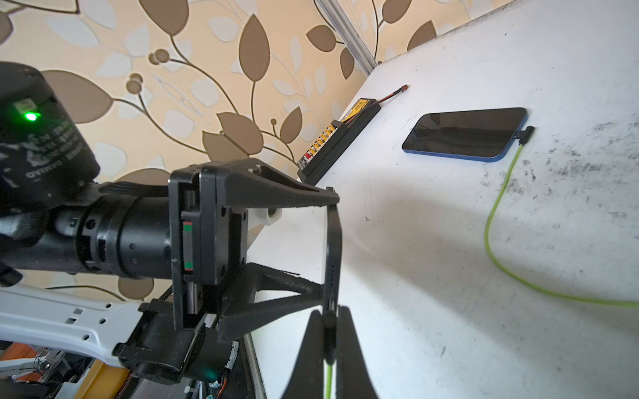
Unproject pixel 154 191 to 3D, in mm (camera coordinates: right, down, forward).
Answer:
(-128, -3, 167)

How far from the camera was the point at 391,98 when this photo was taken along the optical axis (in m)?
0.520

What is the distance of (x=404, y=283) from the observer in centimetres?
24.3

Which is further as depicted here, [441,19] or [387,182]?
[441,19]

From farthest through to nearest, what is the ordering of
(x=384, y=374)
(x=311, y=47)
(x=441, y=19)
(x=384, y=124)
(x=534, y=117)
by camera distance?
(x=311, y=47), (x=441, y=19), (x=384, y=124), (x=534, y=117), (x=384, y=374)

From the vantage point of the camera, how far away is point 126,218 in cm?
15.0

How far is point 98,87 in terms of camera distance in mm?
474

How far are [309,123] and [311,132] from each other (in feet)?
0.084

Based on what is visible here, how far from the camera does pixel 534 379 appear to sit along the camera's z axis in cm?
14.5

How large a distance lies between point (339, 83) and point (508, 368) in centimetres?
75.7

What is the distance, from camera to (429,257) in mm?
240

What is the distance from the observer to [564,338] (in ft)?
0.479

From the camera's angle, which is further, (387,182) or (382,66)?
(382,66)

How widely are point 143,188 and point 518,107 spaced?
38.9 cm

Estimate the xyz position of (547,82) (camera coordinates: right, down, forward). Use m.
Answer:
(0.261, -0.123, 0.261)

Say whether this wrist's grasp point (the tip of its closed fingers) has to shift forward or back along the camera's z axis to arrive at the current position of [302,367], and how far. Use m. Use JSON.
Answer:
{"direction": "back", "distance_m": 0.030}

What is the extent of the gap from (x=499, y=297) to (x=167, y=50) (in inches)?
28.45

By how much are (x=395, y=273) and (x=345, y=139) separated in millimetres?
343

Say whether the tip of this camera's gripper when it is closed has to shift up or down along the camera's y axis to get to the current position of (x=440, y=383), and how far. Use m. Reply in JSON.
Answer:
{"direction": "down", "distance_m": 0.088}

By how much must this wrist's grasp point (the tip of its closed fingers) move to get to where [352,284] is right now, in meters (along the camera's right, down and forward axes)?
(0.035, 0.057, 0.194)

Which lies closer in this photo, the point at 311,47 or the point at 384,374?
the point at 384,374

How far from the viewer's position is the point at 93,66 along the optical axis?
464mm

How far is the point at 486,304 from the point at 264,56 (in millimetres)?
691

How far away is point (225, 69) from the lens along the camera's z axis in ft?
1.904

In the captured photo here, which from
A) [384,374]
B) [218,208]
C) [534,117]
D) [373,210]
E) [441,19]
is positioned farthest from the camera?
[441,19]

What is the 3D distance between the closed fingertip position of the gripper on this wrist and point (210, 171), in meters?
0.102

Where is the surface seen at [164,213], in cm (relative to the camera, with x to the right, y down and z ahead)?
(-11.0, 1.2, 15.4)
